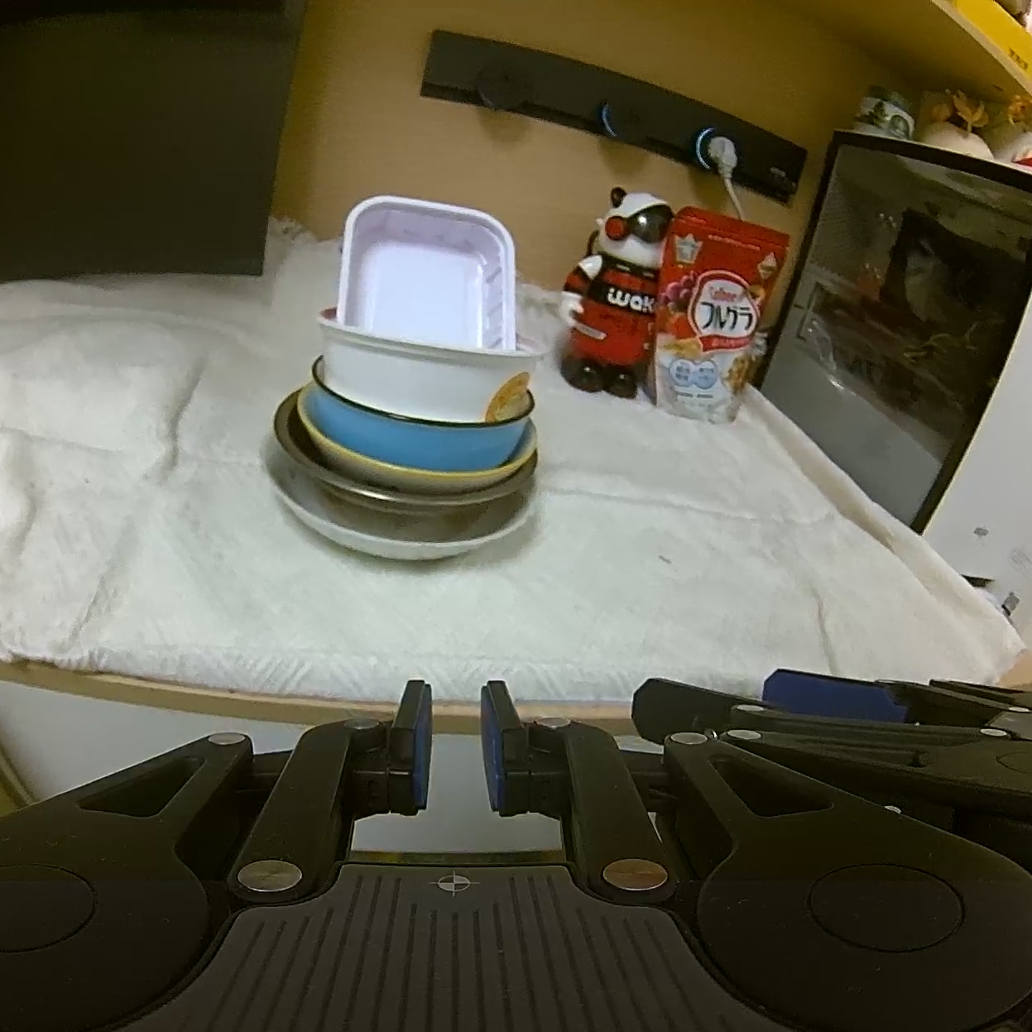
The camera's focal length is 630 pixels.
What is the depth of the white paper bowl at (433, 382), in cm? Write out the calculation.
Real span ~ 12.0 cm
Edges: (323, 353), (524, 394)
Span in the image = sqrt((524 - 323)**2 + (394 - 353)**2) = 205 px
Depth = focal length * real span / span in the image = 630 * 12.0 / 205 = 36.9 cm
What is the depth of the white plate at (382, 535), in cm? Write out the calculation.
Real span ~ 13.8 cm
Edges: (279, 495), (509, 535)
Span in the image = sqrt((509 - 279)**2 + (535 - 495)**2) = 233 px
Depth = focal length * real span / span in the image = 630 * 13.8 / 233 = 37.3 cm
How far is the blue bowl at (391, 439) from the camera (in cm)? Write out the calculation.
Real span ~ 13.5 cm
Edges: (301, 404), (521, 440)
Span in the image = sqrt((521 - 301)**2 + (440 - 404)**2) = 223 px
Depth = focal length * real span / span in the image = 630 * 13.5 / 223 = 38.1 cm
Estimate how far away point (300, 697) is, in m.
0.303
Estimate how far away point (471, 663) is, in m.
0.336
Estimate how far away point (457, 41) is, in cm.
52.3
